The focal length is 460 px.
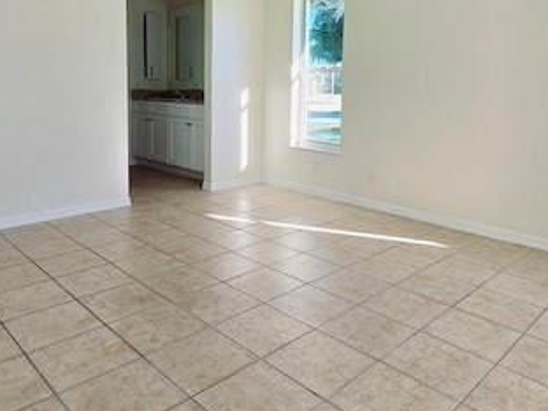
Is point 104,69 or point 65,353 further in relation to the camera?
point 104,69

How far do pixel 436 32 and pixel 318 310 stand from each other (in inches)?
98.9

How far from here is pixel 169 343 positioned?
84.9 inches

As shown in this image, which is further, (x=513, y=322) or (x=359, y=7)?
(x=359, y=7)

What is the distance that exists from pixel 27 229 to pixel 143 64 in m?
3.48

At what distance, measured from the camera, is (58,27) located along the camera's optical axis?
3.52 metres

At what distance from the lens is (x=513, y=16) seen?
3172 millimetres

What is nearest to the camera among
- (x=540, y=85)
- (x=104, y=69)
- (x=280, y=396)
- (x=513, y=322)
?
(x=280, y=396)

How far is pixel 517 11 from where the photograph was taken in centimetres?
315

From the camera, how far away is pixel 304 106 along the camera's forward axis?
4942 millimetres

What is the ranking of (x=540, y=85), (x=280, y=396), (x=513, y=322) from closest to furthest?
(x=280, y=396) < (x=513, y=322) < (x=540, y=85)

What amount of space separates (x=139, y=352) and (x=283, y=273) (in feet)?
3.55

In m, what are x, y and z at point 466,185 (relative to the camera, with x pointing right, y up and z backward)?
(1.56, 0.20, -3.72)

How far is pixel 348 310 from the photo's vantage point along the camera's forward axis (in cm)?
250

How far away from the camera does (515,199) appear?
11.4 ft

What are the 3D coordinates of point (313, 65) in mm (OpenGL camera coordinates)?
(431, 1537, -4771)

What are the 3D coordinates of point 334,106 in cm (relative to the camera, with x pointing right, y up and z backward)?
(63, 106, -463)

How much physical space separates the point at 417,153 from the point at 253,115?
2021 mm

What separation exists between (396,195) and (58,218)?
294 centimetres

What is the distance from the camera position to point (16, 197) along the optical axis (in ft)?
12.0

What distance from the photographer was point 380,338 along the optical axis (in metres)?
2.24

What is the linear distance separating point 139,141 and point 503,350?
532 cm

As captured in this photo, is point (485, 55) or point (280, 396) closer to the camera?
point (280, 396)
